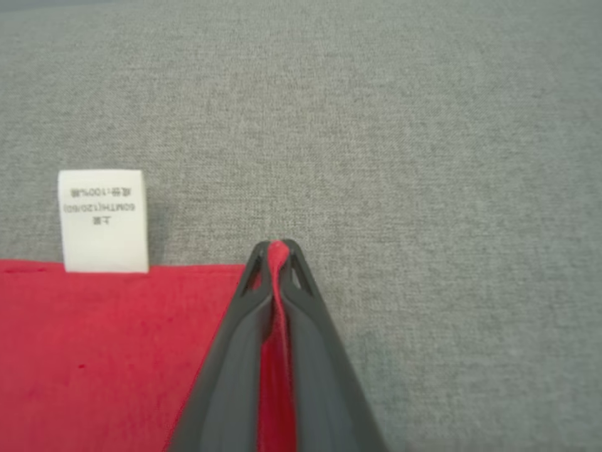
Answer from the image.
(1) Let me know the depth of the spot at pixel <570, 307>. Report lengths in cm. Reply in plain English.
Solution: In this image, the depth of the spot at pixel <570, 307> is roughly 11 centimetres.
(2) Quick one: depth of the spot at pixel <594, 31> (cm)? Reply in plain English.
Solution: From where the picture was taken, the spot at pixel <594, 31> is about 18 centimetres away.
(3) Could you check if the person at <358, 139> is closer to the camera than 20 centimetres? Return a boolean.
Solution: The camera can't see the person from here.
